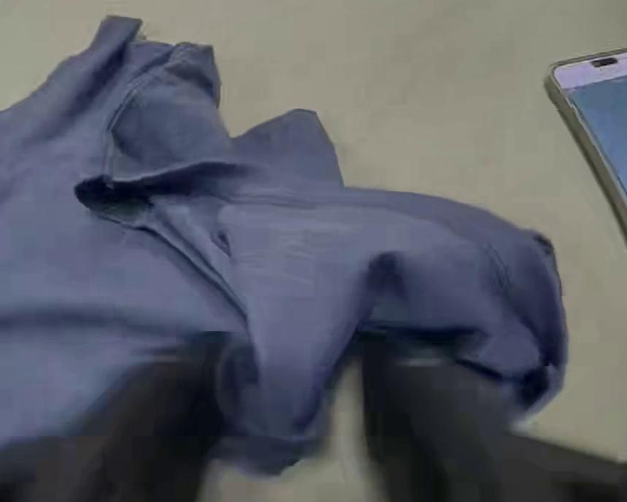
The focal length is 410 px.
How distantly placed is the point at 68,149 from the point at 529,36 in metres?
0.30

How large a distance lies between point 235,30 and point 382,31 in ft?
0.38

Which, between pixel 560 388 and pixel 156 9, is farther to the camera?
pixel 156 9

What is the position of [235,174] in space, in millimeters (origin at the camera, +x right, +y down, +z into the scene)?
(-41, -39, 209)

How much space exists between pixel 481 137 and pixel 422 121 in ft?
0.10

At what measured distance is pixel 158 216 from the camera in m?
0.21

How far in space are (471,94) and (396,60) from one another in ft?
0.17

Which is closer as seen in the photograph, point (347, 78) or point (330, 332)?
point (330, 332)

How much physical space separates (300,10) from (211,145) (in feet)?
0.44

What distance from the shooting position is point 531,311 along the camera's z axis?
0.509 ft

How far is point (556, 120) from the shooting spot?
0.17 metres

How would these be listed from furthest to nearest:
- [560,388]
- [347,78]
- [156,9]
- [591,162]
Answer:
[156,9] → [347,78] → [591,162] → [560,388]

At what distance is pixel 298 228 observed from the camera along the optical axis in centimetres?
17.8

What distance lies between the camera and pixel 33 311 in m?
0.19

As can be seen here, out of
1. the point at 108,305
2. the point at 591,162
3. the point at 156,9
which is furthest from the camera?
the point at 156,9

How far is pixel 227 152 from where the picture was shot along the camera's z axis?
0.701 ft

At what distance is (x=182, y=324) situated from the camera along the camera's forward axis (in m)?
0.18

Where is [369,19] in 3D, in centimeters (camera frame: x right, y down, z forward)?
(3.9, -14.8, 23.7)

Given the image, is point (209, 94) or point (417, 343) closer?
point (417, 343)

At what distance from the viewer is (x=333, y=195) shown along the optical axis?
0.19m

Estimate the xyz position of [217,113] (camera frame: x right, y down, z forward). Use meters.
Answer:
(-0.059, -0.083, 0.237)

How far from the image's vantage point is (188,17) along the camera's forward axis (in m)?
0.30

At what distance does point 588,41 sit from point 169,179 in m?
0.25
